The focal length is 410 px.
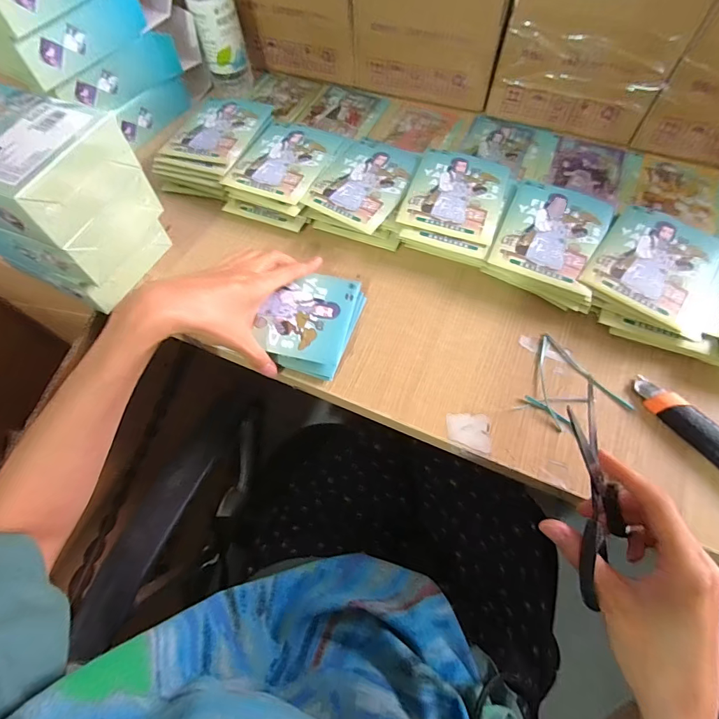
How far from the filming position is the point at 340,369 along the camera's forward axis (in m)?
0.417

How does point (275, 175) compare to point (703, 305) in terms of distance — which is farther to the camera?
point (275, 175)

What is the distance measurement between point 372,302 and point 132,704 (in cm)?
39.2

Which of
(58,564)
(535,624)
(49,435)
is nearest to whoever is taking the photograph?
(49,435)

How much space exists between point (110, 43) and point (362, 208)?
1.239 ft

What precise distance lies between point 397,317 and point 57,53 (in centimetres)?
48.5

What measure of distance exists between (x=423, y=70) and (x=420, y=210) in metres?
0.273

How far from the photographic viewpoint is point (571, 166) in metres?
0.545

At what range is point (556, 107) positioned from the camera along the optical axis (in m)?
0.557

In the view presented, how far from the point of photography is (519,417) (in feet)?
1.273

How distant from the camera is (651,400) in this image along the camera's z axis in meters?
0.387

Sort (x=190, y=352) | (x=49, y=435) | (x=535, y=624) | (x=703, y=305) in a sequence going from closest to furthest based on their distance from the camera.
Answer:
(x=49, y=435) → (x=703, y=305) → (x=535, y=624) → (x=190, y=352)

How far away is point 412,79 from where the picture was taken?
59.9cm

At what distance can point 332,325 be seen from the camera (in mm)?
416

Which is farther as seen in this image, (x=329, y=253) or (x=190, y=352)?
(x=190, y=352)

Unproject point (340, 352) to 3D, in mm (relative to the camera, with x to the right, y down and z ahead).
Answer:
(-20, -7, 411)

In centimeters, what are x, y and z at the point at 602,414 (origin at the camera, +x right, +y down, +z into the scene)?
(23.2, 5.3, 38.6)

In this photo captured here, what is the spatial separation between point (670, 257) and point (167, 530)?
2.025ft

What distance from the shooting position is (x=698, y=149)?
528 mm

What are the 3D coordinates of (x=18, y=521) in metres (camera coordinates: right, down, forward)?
(-0.276, 0.131, 0.328)

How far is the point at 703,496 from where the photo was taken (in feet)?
1.148

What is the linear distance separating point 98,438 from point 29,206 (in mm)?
194

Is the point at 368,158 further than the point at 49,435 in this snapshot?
Yes
